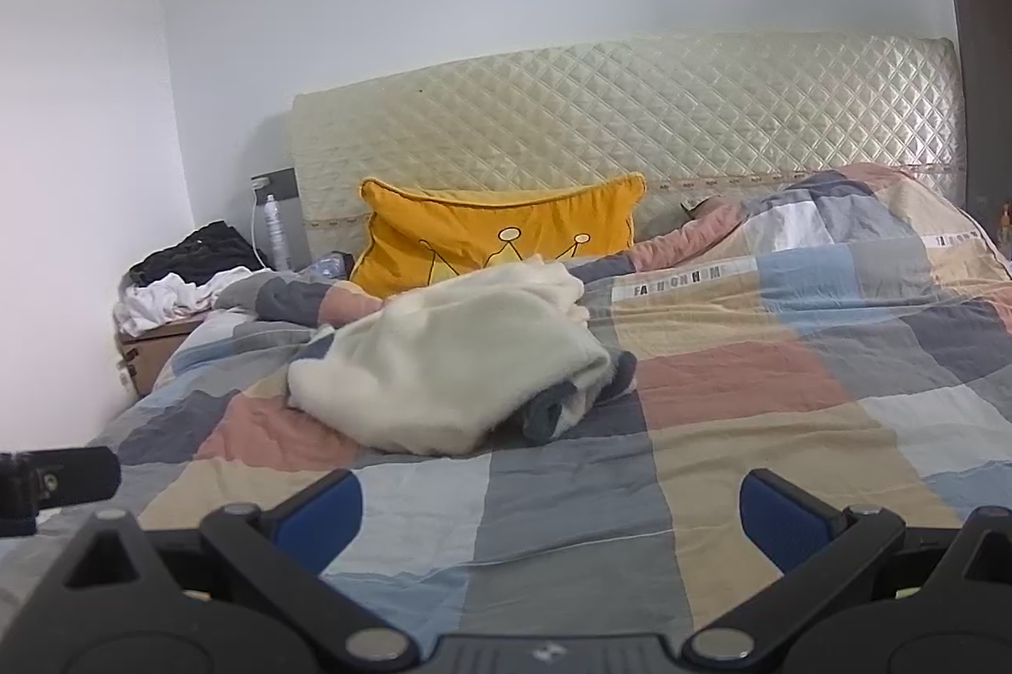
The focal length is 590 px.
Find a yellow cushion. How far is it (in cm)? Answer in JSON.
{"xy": [425, 235], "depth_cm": 124.8}
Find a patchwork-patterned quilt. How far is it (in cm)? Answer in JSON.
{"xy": [840, 332], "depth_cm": 74.7}
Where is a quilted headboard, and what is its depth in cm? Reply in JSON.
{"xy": [730, 109], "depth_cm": 128.4}
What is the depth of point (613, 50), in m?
1.275
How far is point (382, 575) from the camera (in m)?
0.424
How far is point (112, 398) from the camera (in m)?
1.204
